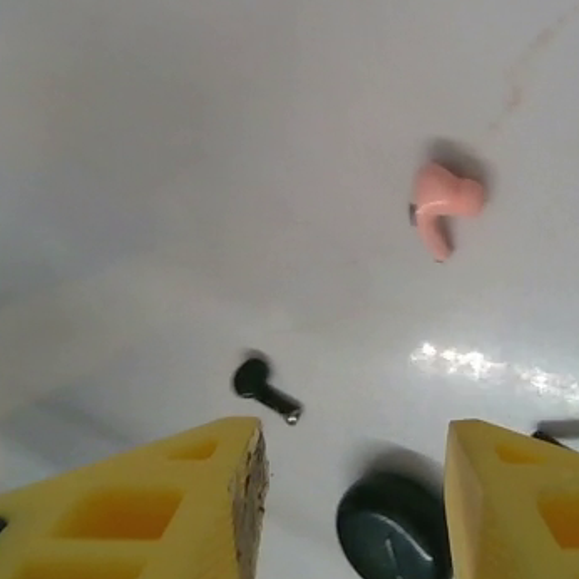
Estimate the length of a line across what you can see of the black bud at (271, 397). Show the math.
Physical size ≈ 3.4 cm
Opposite edges: (239, 365), (297, 423)
Apparent size = √((297 − 239)² + (423 − 365)²) = 82 px
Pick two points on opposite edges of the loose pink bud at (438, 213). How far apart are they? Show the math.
Physical size ≈ 2.5 cm
Opposite edges: (424, 243), (458, 174)
Apparent size = √((458 − 424)² + (243 − 174)²) = 77 px
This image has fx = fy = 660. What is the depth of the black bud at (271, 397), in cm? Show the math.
Depth = focal length × physical size / apparent size = 660 × 3.4 / 82 = 27.4 cm
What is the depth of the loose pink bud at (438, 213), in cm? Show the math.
Depth = focal length × physical size / apparent size = 660 × 2.5 / 77 = 21.4 cm
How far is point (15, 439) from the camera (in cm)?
42.8
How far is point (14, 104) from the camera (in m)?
0.33
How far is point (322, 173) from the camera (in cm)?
23.5
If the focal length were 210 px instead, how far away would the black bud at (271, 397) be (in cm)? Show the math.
Depth = focal length × physical size / apparent size = 210 × 3.4 / 82 = 8.7 cm
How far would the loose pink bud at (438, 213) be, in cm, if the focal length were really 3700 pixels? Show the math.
Depth = focal length × physical size / apparent size = 3700 × 2.5 / 77 = 120.1 cm
